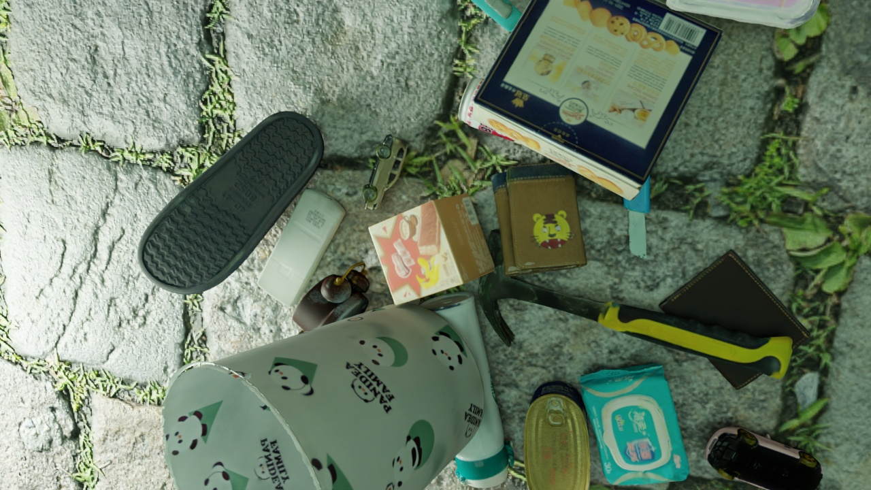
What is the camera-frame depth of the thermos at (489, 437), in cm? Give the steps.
Opposite edges: (448, 294), (489, 487)
Physical size across the line of sight: about 23.0 cm
Size in pixels = sqrt((489 - 448)^2 + (487 - 294)^2) = 197 px
Focal length: about 620 px
Distance from the camera = focal length * physical size / size in pixels = 620 * 23.0 / 197 = 72.4 cm
